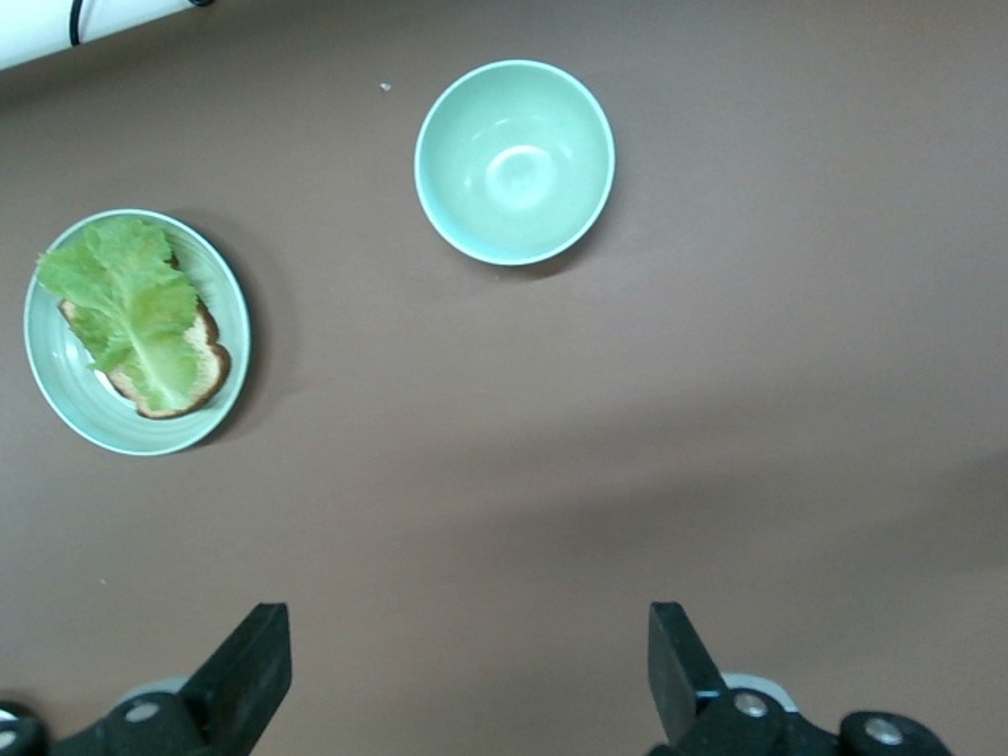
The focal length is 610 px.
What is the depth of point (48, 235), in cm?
52.2
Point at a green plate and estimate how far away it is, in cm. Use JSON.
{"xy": [79, 392], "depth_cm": 51.6}
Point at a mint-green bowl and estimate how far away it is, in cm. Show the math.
Location: (515, 150)
Opposite edges: (514, 60), (514, 263)
Size in the image = 263 - 60 = 203 px
True size ≈ 13.5 cm
Distance from the camera = focal length * true size / size in the image = 610 * 13.5 / 203 = 40.6 cm
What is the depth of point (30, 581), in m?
0.559
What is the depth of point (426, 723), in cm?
51.6
